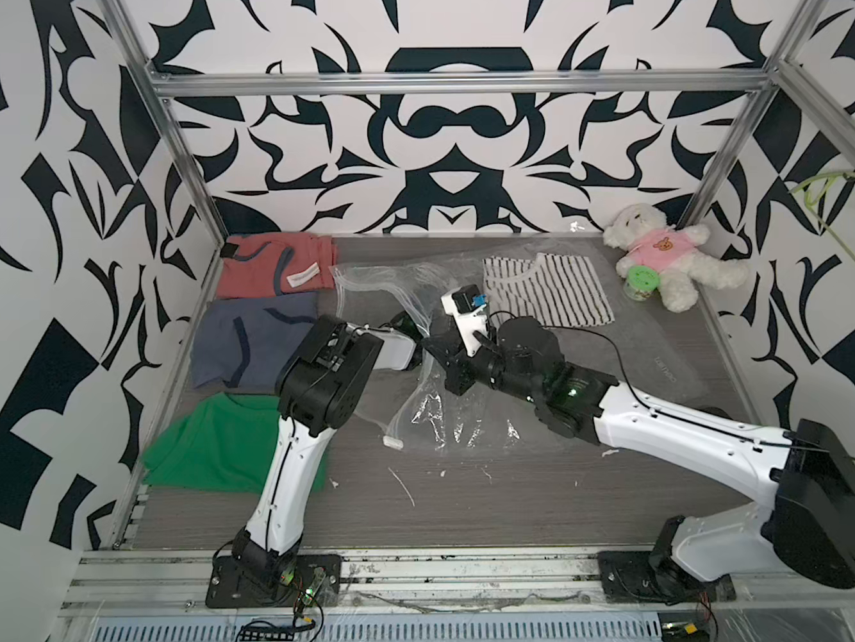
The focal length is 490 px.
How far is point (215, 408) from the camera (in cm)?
90.6
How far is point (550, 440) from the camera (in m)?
0.90
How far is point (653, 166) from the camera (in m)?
1.11
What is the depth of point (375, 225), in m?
1.24
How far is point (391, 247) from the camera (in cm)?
120.8
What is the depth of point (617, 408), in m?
0.55
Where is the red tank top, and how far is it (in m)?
(282, 263), 1.117 m
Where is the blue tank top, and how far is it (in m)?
(240, 344), 0.998 m
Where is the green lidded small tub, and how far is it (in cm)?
(640, 284), 107.6 cm
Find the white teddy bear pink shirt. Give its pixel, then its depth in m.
(678, 259), 1.077 m
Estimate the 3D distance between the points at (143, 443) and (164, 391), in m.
0.11
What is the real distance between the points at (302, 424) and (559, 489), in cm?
49.1
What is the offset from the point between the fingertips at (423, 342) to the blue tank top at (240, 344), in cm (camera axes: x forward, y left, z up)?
24.9, 38.1, -3.3
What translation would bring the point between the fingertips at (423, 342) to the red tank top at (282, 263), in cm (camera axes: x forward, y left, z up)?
36.8, 33.0, 13.7
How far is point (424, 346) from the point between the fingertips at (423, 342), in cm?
0.8
